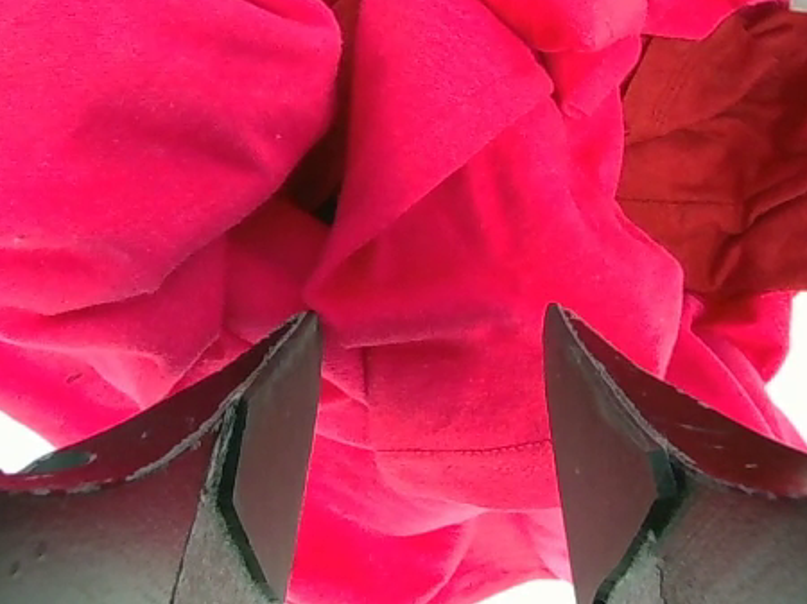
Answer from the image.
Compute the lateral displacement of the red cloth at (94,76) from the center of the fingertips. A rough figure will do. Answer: Left by 6 cm
